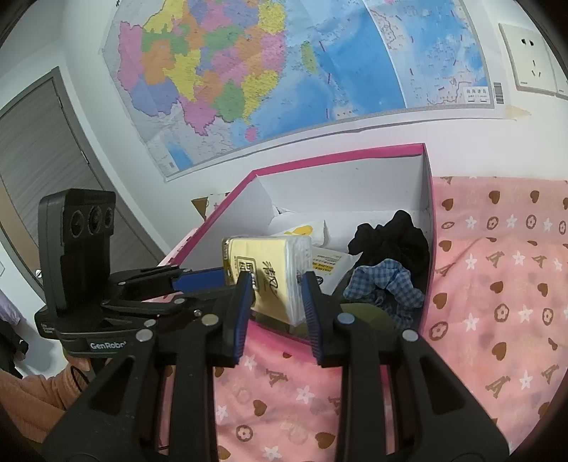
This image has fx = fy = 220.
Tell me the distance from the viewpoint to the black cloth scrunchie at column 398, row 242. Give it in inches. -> Approx. 7.8 inches.
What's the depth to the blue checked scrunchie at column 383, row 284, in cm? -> Approx. 15.6 centimetres.
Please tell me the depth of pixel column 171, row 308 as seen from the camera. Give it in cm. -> Approx. 13.1 centimetres.
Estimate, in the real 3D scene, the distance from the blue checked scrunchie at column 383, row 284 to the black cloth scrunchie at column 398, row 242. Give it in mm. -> Approx. 65 millimetres.
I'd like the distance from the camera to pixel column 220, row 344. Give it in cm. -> Approx. 6.9 centimetres.
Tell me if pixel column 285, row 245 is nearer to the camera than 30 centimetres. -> Yes.
